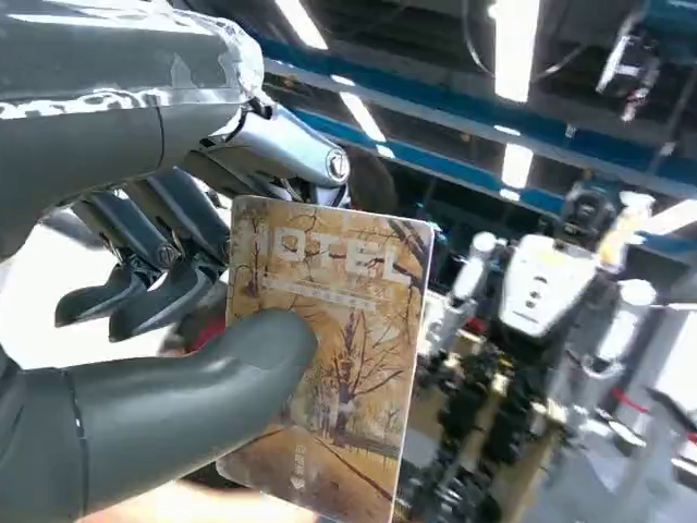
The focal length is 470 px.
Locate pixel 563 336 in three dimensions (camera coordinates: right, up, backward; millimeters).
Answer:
(782, -274, -1766)

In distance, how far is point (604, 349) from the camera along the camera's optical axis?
165.7cm

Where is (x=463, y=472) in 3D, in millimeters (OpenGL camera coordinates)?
(453, -841, -1887)

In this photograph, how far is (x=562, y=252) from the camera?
1.753 m

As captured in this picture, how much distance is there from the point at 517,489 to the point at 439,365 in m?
0.574

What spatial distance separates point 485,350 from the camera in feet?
6.009

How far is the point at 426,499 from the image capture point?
1.907m

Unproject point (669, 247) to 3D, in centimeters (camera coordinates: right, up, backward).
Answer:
(292.2, 12.4, -448.1)

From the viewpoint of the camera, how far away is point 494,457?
176.5 cm

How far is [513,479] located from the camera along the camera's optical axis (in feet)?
6.239

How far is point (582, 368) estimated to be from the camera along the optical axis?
66.27 inches

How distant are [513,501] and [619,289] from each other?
937mm

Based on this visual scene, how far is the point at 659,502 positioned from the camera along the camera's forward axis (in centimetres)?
255.8

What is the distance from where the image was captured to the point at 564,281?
1.727m

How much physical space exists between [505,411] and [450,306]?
0.437m
